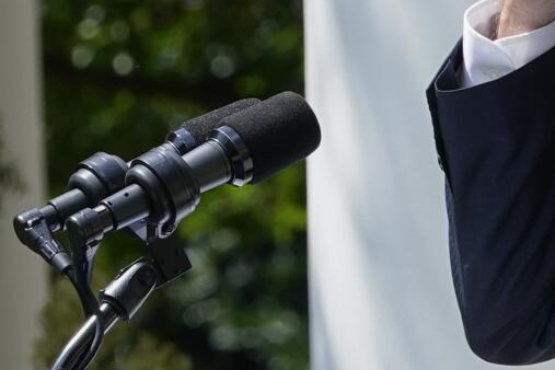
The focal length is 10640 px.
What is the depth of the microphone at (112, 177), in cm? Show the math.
Opposite edges: (58, 272), (248, 98)
True size across the view ≈ 19.6 cm
Size in the image = √((248 - 58)² + (272 - 98)²) = 258 px
Distance = focal length × true size / size in the image = 10640 × 19.6 / 258 = 808.3 cm
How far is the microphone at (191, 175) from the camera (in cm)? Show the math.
Opposite edges: (75, 237), (309, 104)
True size across the view ≈ 20.7 cm
Size in the image = √((309 - 75)² + (237 - 104)²) = 269 px
Distance = focal length × true size / size in the image = 10640 × 20.7 / 269 = 818.8 cm
